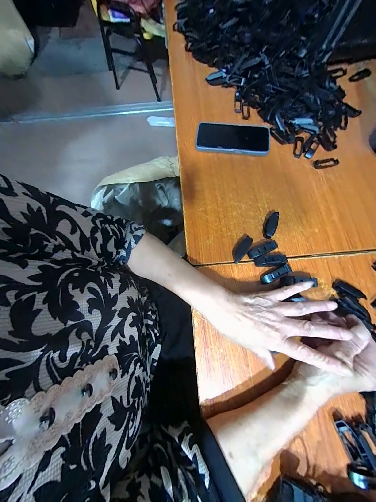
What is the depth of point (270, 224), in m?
0.33
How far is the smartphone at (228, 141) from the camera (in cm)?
40.0
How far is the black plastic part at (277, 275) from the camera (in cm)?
31.5
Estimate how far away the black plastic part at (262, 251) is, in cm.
32.8
